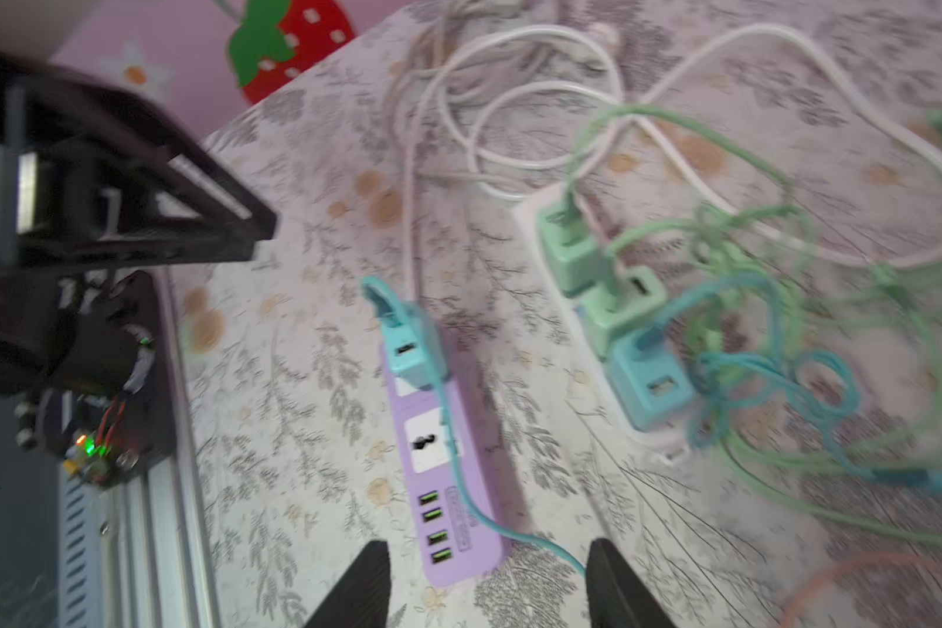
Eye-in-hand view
Prompt: L/R offset to the purple power strip at (461, 546) from the tips, in inches?
Response: 0.7 inches left

Prompt: How far must the fingertips go to be at the white power strip at (665, 441), in inches?
Response: Approximately 6.6 inches

Prompt: left/right distance from the fingertips to the teal-blue plug at (410, 333)
Use inches.
Response: 1.9 inches left

Prompt: Q: how far are the fingertips from the light teal plug at (614, 314), in inches?
Response: Approximately 5.7 inches

Prompt: Is the gripper going to be short of the teal-blue plug at (410, 333) even after moving 3 inches in the direction it points? Reply YES or NO.
Response: YES

Prompt: Depth reading at the purple power strip at (461, 546), in inches?
Response: Approximately 9.1 inches

